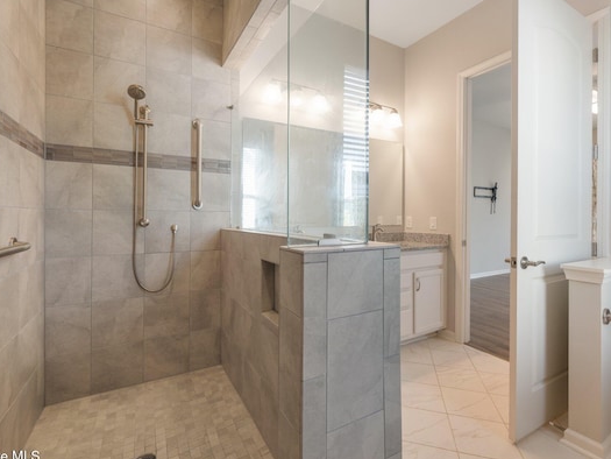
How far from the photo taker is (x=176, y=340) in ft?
6.96

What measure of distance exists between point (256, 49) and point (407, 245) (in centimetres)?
209

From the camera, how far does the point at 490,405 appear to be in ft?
5.78

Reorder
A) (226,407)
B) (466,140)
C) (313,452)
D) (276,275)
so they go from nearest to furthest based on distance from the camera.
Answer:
(313,452)
(276,275)
(226,407)
(466,140)

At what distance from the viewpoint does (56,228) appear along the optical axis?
5.85 feet

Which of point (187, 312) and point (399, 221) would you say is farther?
point (399, 221)

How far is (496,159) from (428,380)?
5171mm

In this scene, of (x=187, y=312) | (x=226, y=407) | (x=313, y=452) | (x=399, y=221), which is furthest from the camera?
(x=399, y=221)

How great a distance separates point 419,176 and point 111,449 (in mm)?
3094

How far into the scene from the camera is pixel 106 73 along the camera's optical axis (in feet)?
6.19

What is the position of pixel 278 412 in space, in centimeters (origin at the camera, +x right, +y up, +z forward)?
(-11, -75, 119)

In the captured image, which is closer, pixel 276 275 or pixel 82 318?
pixel 276 275

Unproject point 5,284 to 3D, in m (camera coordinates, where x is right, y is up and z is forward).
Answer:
(-1.31, -0.24, 1.26)

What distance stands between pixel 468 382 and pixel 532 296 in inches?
34.8

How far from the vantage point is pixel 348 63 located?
1.26 m

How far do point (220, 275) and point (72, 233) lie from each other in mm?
967

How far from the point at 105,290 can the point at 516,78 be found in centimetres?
267

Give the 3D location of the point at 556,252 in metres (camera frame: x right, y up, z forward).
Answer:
(1.39, -0.13, 1.60)

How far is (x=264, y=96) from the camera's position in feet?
6.50

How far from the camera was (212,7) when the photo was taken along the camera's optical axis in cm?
220

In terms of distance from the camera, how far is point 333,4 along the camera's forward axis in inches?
50.9

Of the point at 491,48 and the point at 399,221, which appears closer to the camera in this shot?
the point at 491,48

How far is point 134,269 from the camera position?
1.98 metres
